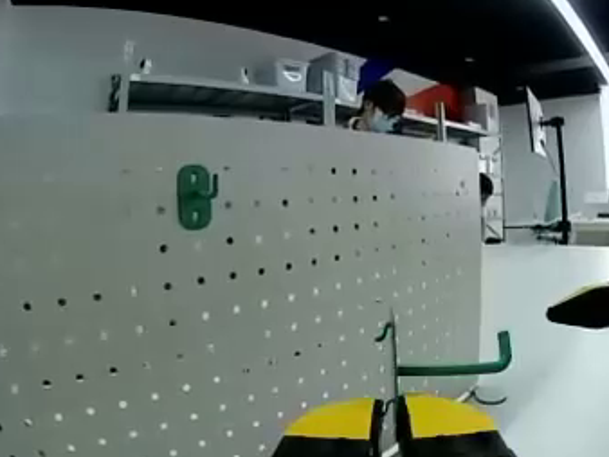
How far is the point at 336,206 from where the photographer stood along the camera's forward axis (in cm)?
33.9

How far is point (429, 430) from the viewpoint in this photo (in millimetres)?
77

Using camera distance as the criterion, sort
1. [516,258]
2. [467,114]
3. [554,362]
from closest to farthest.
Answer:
1. [554,362]
2. [516,258]
3. [467,114]

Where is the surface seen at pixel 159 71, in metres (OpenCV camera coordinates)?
(-1.125, -1.131, 2.525)

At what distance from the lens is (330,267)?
33.7cm

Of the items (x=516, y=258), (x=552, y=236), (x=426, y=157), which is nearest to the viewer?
(x=426, y=157)

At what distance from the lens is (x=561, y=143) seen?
1.84 meters

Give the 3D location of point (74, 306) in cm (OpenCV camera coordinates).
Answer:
(-15.2, 5.0, 21.2)

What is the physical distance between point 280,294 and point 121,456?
0.19 metres

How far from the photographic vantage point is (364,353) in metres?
0.36

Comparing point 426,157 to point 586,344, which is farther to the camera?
point 586,344

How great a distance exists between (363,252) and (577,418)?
14.90 inches

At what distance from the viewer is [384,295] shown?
380 mm

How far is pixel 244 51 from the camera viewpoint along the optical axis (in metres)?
2.93

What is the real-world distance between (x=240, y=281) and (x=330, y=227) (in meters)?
0.10

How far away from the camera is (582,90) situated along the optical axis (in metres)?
4.18

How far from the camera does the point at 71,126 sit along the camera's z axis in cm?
20.6

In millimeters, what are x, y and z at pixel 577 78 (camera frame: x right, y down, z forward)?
(3784, -2188, 4092)

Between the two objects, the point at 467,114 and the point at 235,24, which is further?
the point at 467,114

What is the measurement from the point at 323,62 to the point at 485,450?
309.4cm

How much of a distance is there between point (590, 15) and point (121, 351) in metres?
4.55

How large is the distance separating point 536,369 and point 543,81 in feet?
17.78
